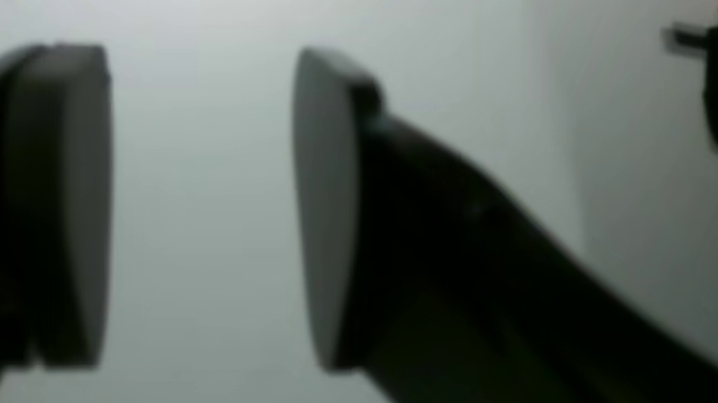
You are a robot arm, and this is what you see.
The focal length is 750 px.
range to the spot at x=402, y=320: 8.9 centimeters.
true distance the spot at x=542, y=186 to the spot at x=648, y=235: 8.7 centimeters.
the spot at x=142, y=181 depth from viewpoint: 29.0 centimeters.
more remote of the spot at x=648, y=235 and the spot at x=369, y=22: The spot at x=648, y=235.
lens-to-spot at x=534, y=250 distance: 7.7 centimeters.
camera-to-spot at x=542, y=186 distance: 43.3 centimeters.
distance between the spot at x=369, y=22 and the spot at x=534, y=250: 31.6 centimeters.
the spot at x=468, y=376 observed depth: 7.8 centimeters.
